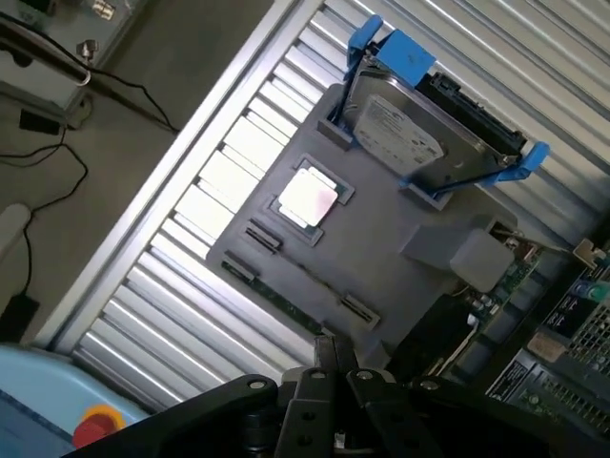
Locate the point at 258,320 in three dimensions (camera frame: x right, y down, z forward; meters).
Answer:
(-0.044, 0.083, 0.362)

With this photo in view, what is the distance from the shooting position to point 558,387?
0.997ft

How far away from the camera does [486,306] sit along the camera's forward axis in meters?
0.280

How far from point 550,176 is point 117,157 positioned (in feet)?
4.023

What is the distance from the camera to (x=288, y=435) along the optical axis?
77mm

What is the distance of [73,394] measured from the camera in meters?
0.321

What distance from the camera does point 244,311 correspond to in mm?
362

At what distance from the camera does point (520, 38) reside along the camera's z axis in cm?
35.0

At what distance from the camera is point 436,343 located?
287 millimetres

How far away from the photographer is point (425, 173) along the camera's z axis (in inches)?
11.30

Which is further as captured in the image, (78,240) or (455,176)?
(78,240)

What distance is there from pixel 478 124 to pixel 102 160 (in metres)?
1.287

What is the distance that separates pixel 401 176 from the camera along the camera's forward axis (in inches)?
13.18

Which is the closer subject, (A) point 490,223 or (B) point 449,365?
(B) point 449,365

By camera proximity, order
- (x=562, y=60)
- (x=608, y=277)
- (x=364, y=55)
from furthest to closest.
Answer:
(x=562, y=60)
(x=608, y=277)
(x=364, y=55)

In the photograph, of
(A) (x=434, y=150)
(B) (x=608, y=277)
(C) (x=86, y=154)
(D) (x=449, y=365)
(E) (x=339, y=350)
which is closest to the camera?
(E) (x=339, y=350)

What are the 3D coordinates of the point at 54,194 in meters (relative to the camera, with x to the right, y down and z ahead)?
(-0.829, -0.130, 1.233)

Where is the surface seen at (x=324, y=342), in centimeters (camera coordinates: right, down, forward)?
(0.8, 4.2, 14.3)

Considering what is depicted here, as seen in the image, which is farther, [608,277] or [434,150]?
[608,277]

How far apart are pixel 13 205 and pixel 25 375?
1.182 meters

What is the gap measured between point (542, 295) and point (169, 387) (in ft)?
1.194

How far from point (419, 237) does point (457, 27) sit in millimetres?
204

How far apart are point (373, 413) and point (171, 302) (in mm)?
314
